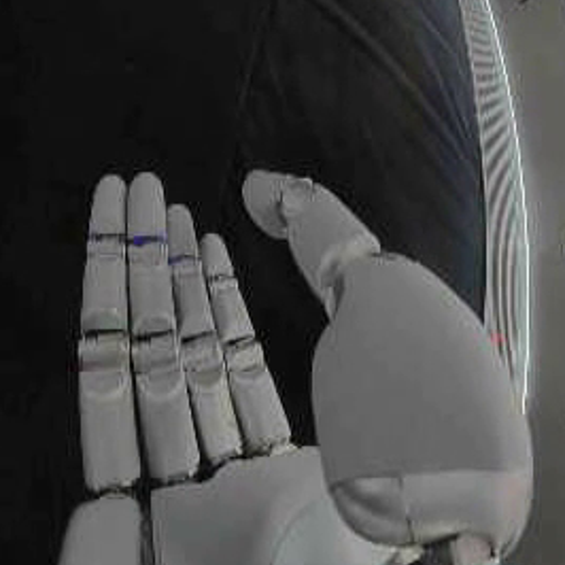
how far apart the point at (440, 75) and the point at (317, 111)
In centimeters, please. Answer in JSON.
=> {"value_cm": 89.9}
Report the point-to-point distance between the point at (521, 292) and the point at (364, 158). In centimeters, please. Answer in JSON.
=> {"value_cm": 100.3}
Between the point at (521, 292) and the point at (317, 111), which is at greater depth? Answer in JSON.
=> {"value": "point at (521, 292)"}
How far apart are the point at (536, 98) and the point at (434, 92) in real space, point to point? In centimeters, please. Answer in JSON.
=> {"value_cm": 64.3}
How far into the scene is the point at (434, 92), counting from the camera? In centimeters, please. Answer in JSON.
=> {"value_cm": 109.8}
